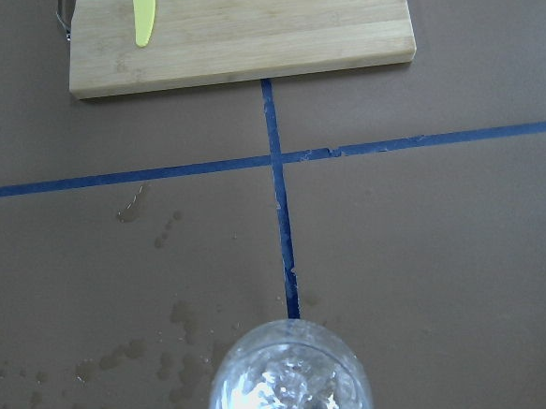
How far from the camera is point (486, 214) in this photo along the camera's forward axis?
1.243 ft

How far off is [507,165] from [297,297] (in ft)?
0.725

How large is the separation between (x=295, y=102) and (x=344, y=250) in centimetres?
14.8

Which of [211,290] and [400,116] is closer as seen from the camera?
[211,290]

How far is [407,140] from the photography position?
398 millimetres

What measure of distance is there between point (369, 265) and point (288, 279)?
0.230 feet

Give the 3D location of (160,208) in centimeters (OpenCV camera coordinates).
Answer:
(-10.2, 0.3, 39.4)

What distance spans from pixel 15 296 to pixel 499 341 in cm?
41.4

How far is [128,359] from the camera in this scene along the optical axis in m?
0.362

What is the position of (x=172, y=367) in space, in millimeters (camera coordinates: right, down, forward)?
(-83, 136, 359)

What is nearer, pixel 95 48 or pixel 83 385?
pixel 83 385

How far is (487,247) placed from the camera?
1.220ft

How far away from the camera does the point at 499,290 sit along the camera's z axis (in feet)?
1.189

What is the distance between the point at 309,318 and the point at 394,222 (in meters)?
0.112

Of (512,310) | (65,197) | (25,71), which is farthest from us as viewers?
(25,71)

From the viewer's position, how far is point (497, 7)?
42.8 cm

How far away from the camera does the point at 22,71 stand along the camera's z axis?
0.437 metres

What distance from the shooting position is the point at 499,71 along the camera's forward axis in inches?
16.19

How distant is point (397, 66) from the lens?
0.417m

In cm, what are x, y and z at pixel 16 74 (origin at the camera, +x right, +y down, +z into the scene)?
(-26.0, -13.2, 43.6)

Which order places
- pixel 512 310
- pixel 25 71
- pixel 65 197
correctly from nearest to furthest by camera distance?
pixel 512 310 → pixel 65 197 → pixel 25 71

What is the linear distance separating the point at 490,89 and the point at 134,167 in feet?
1.118

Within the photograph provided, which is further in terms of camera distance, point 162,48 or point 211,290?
point 162,48
